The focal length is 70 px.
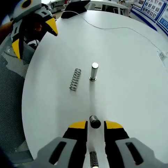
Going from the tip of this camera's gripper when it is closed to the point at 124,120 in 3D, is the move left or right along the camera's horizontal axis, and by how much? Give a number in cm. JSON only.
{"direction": "right", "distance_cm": 6.9}

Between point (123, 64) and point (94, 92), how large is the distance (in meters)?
0.122

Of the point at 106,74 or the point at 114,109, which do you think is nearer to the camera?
the point at 114,109

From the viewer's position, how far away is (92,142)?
0.130 meters

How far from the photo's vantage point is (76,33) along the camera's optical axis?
248 millimetres

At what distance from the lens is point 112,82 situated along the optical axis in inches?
6.84

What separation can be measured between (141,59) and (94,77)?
0.204m

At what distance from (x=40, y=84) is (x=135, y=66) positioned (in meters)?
0.287

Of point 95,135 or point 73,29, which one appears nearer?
point 95,135

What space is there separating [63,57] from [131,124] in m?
0.264

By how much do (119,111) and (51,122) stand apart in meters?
0.164

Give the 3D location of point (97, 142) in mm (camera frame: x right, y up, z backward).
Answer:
(26, -133, -129)

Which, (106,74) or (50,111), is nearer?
(50,111)

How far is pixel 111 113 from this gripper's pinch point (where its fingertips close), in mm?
47

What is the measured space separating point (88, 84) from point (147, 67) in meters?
0.222

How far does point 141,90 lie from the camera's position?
161 millimetres

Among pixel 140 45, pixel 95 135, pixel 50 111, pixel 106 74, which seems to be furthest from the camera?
pixel 140 45

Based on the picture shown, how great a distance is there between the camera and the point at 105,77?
17.8 cm

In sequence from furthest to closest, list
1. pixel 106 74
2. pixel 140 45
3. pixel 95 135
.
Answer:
pixel 140 45, pixel 106 74, pixel 95 135

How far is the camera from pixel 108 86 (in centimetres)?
17.1

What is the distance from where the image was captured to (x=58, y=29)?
10.76 inches

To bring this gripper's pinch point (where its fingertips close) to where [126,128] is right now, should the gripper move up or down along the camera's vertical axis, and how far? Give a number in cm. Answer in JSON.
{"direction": "down", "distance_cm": 4.4}

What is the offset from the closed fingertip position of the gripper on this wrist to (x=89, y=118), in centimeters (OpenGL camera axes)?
(-1.5, -0.9, -2.8)

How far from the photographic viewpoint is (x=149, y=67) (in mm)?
186

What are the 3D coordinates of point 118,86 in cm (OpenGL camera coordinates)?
(8.4, -0.6, -16.9)

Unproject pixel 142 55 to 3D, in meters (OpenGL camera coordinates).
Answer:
(0.219, 0.114, -0.203)

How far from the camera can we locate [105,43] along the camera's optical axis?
22.1 centimetres
